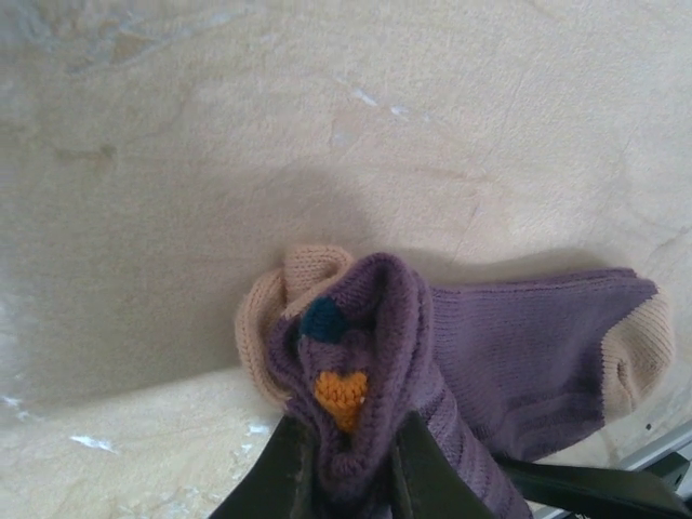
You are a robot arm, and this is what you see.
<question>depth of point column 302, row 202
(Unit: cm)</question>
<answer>9.4cm</answer>
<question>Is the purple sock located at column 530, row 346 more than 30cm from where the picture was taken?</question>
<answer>No</answer>
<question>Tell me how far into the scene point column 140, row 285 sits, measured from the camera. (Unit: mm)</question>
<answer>85mm</answer>
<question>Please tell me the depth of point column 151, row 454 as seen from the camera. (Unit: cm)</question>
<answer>10.2cm</answer>
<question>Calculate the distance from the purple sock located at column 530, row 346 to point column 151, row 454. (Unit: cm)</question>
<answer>12.4cm</answer>
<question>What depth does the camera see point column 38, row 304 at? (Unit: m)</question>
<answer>0.078m</answer>
